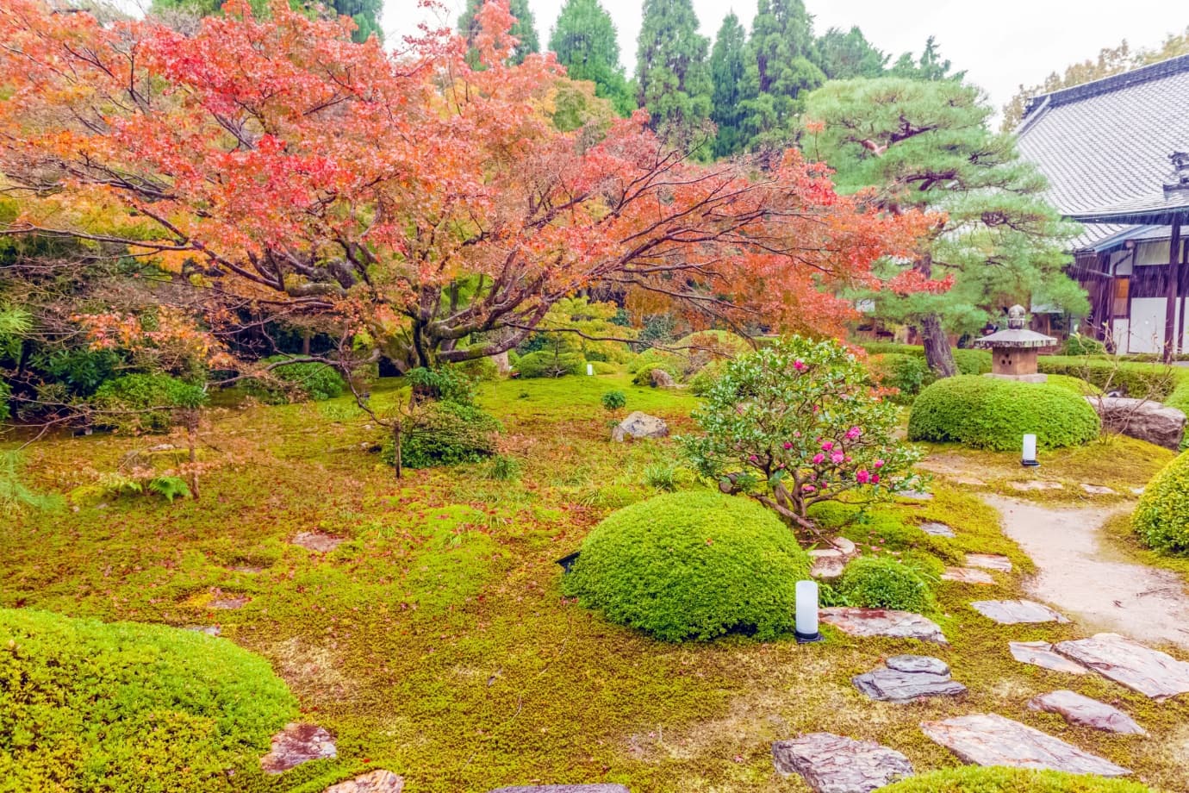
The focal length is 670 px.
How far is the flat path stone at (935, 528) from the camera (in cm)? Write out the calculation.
Endpoints: (919, 528), (954, 532)
Physical size ~ 27.6 cm
Size in pixels = sqrt((954 - 919)**2 + (532 - 528)**2) = 35 px
Depth = focal length * physical size / size in pixels = 670 * 27.6 / 35 = 528.3 cm
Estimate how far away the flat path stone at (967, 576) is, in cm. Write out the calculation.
Endpoints: (942, 574), (994, 581)
Physical size ~ 34.9 cm
Size in pixels = sqrt((994 - 942)**2 + (581 - 574)**2) = 52 px
Depth = focal length * physical size / size in pixels = 670 * 34.9 / 52 = 449.7 cm
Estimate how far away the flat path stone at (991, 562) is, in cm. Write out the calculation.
Endpoints: (965, 559), (1012, 565)
Physical size ~ 33.7 cm
Size in pixels = sqrt((1012 - 965)**2 + (565 - 559)**2) = 47 px
Depth = focal length * physical size / size in pixels = 670 * 33.7 / 47 = 480.4 cm
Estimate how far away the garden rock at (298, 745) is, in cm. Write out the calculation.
Endpoints: (260, 760), (335, 738)
Physical size ~ 30.9 cm
Size in pixels = sqrt((335 - 260)**2 + (760 - 738)**2) = 78 px
Depth = focal length * physical size / size in pixels = 670 * 30.9 / 78 = 265.4 cm
